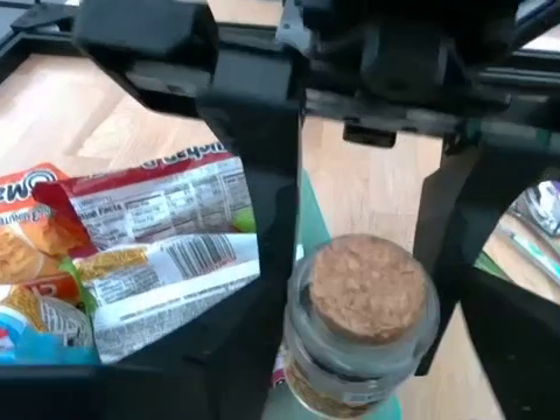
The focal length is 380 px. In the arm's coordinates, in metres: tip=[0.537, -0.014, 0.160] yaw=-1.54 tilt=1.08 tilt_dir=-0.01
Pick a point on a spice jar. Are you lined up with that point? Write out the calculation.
Spice jar: pixel (363, 309)
Spot straight below the gripper: (369, 280)
Offset right in the picture ≈ -0.003 m
Offset up in the picture ≈ -0.016 m
Picture right, in the arm's axes = (cos(yaw), sin(yaw)) = (cos(-1.54), sin(-1.54)) = (0.031, -1.000)
Picture up, in the arm's axes = (-sin(yaw), cos(yaw)) = (1.000, 0.031)
Move = offset right × picture right + offset up × picture up = -0.003 × (0.031, -1.000) + (-0.016) × (1.000, 0.031) = (-0.016, 0.003) m
Target = tip + move = (0.537, -0.014) + (-0.016, 0.003) = (0.521, -0.011) m
Distance to move = √((-0.016)² + 0.003²) = 0.016 m
Lined up (within 0.02 m)? 0.016 < 0.02, so yes
